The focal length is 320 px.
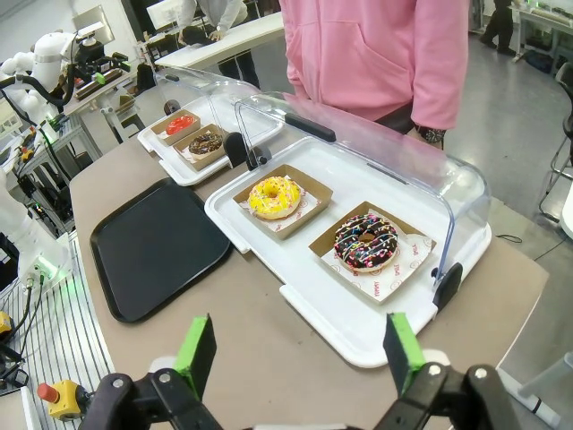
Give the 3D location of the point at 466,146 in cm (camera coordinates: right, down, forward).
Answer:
(113.8, -48.1, 179.5)

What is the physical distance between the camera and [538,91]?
210.7 cm

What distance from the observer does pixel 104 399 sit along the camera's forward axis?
0.077 meters

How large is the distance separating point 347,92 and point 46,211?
2.193m

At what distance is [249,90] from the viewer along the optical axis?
64.4 cm

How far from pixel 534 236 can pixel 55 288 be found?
1.977m

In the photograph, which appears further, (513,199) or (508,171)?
(508,171)

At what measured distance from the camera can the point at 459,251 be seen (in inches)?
13.82

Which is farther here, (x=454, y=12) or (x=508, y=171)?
(x=508, y=171)

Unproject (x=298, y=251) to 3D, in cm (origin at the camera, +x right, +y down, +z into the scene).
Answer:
(1.8, 4.6, 50.6)

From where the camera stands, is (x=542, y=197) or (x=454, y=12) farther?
(x=542, y=197)

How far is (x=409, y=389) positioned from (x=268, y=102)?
0.503m

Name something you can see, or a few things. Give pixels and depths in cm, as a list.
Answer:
- tray (158, 246): 59.9 cm

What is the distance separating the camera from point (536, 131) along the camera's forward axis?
175.4 centimetres

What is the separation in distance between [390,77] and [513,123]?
199.8cm

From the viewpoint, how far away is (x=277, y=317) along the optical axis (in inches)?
17.21

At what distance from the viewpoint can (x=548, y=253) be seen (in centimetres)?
116.6

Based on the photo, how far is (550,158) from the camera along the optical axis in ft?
5.099
